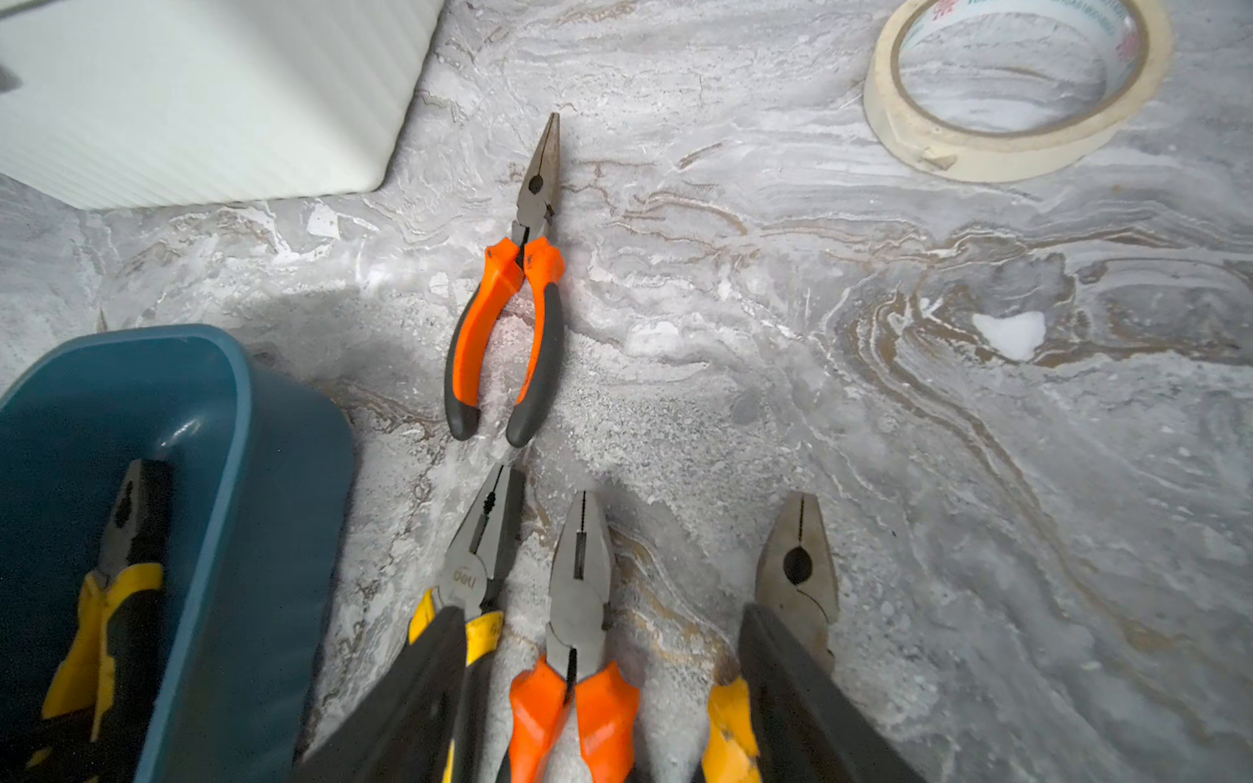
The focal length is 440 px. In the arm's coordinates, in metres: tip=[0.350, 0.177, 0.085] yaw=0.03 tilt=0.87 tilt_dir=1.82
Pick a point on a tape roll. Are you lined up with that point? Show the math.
Tape roll: at (1124, 28)
Going straight down, the gripper lands at: (659, 608)
Gap right in the image ≈ 0.200 m
Gap up in the image ≈ 0.206 m
Image right, in the arm's axes = (cos(yaw), sin(yaw)) = (cos(0.03), sin(0.03)) = (1.000, 0.030)
Image up, in the arm's axes = (-sin(yaw), cos(yaw)) = (-0.030, 1.000)
Move = gap right × image right + gap up × image up = 0.200 × (1.000, 0.030) + 0.206 × (-0.030, 1.000) = (0.194, 0.212) m
New position = tip + move = (0.350, 0.177) + (0.194, 0.212) = (0.544, 0.389) m
Distance to move = √(0.194² + 0.212²) = 0.287 m
Lined up (within 0.02 m)? 0.287 ≥ 0.02, so no
